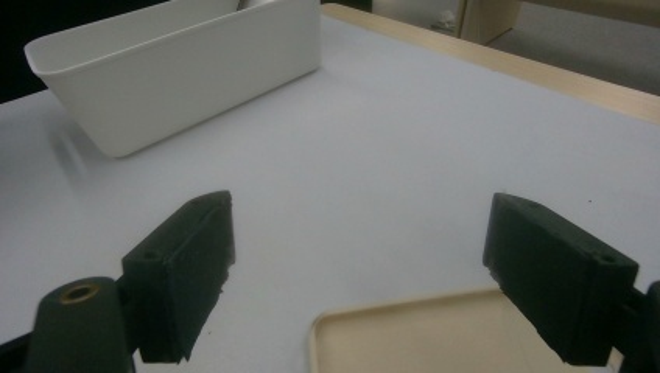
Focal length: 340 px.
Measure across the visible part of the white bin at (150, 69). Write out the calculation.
Real size: about 25.8 cm
Edges: (62, 102), (318, 29)
Size in the image = sqrt((318 - 62)^2 + (102 - 29)^2) = 266 px
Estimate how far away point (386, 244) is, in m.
0.239
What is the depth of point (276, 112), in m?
0.364
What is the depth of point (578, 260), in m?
0.066
